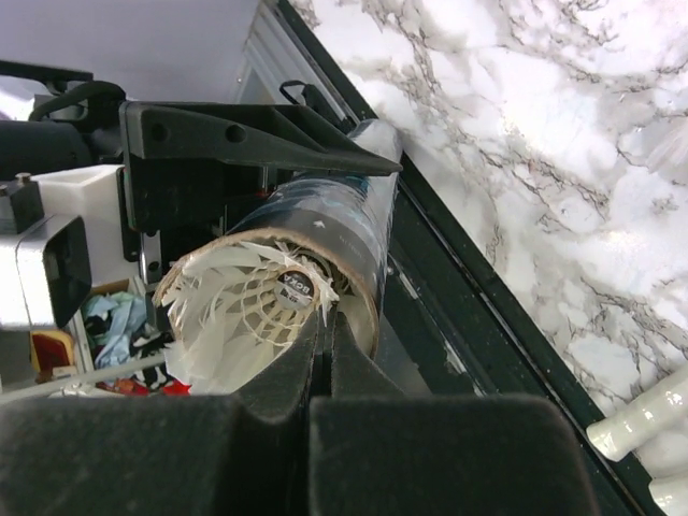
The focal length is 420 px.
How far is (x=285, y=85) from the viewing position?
2.061 ft

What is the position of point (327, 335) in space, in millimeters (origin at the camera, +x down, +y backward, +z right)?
(20, -115, -5)

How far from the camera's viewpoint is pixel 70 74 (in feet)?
1.573

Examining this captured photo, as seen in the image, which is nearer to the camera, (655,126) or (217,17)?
(655,126)

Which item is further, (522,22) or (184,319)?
(522,22)

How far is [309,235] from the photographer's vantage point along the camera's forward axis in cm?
12.7

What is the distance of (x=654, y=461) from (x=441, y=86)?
38.3 centimetres

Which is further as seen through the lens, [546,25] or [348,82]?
[348,82]

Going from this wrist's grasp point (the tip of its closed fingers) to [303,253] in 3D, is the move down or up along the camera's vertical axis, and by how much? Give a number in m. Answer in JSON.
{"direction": "up", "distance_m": 0.022}

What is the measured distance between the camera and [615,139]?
12.69 inches

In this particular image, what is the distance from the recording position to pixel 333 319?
130mm

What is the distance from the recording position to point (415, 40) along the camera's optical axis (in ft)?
1.476

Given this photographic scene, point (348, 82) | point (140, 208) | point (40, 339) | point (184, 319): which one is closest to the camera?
point (184, 319)

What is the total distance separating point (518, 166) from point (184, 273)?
338 millimetres

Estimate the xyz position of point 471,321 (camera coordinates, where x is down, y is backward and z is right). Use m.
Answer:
(0.065, -0.444, 0.131)

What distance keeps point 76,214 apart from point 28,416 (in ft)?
0.617

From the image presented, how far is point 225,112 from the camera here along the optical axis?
207 millimetres

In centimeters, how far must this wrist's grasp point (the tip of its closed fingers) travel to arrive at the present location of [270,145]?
9.4

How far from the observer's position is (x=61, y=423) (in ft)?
0.107

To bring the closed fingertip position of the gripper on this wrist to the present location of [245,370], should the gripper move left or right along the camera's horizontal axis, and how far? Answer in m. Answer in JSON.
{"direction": "left", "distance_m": 0.030}

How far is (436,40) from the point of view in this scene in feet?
1.411

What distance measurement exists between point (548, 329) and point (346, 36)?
41.8 cm

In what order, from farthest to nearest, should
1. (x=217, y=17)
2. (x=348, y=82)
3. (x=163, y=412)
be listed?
(x=217, y=17) > (x=348, y=82) > (x=163, y=412)

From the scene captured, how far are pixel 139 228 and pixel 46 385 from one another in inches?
76.27

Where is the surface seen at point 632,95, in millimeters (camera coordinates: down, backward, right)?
(-123, -310, 213)

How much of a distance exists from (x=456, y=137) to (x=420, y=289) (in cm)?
17.2

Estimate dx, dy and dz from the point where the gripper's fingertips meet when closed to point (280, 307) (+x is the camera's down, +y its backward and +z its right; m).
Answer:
(-0.001, -0.018, -0.020)
